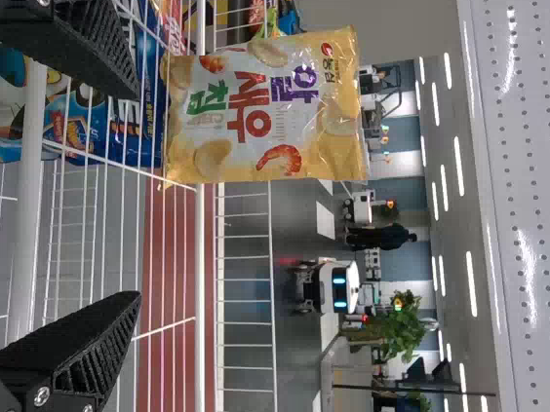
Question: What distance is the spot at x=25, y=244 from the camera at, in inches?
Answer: 10.1 inches

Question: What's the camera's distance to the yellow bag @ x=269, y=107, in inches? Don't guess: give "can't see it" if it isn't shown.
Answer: 16.3 inches

